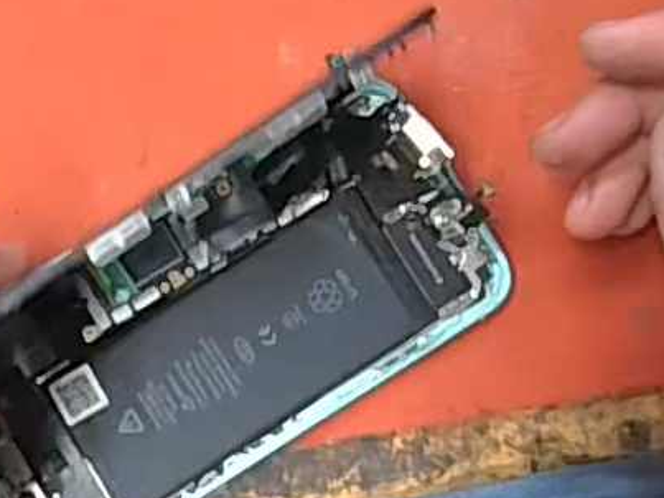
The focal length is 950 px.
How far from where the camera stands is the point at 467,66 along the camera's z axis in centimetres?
27.6

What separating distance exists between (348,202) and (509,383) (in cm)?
6.8

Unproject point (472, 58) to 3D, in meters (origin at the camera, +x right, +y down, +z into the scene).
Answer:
(0.040, -0.055, 0.276)

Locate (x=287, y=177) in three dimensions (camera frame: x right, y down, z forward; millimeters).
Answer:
(-13, -20, 263)

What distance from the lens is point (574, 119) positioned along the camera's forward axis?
0.228m

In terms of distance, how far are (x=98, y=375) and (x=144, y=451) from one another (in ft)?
0.078

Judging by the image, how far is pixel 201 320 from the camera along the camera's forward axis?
0.258m

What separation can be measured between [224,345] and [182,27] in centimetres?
9.3

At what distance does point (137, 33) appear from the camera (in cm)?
27.1

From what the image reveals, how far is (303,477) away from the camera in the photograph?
268 millimetres

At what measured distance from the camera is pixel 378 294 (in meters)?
0.263

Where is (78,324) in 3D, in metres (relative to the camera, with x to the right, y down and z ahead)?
(-0.069, 0.020, 0.255)

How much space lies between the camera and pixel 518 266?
269 millimetres

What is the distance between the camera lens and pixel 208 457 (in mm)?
254

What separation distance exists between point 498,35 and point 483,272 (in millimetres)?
70

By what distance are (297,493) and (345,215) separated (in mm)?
79

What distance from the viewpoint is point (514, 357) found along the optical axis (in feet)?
0.878

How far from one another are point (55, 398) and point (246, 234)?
0.222 feet
